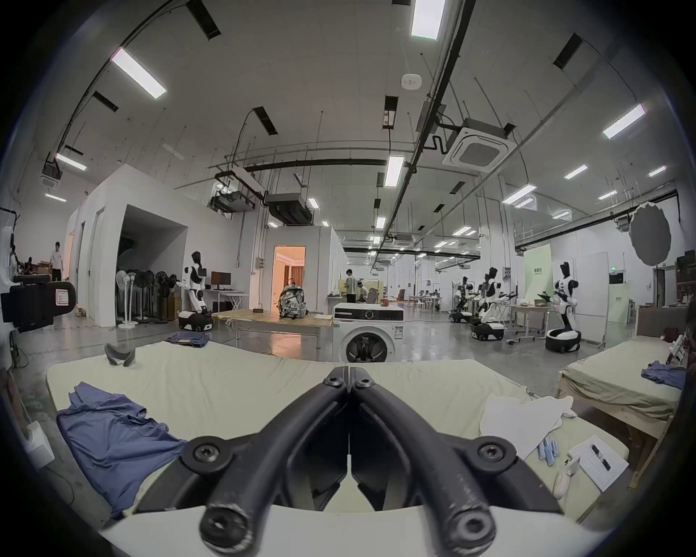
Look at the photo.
Q1. Tell me how far into the scene the spot at [178, 351] sits, measured from the camera. [feet]
A1. 2.8

Q2. Which object, the spot at [483, 356] or the spot at [211, 225], has more distance to the camera?
A2. spot at [211, 225]

Q3. Work out how far the spot at [184, 383] is from the camera's viewpoint. [feet]
A3. 1.9

Q4. Which one is less deep in the scene, the spot at [344, 166] or the spot at [415, 262]?
A4. spot at [344, 166]

